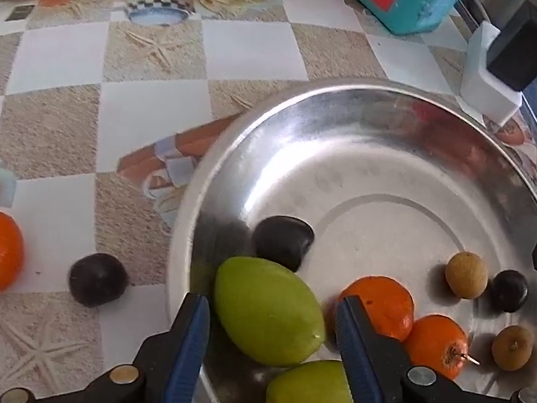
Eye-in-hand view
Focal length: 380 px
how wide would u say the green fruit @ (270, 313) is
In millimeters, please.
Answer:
37 millimetres
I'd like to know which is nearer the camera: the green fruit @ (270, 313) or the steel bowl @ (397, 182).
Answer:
the green fruit
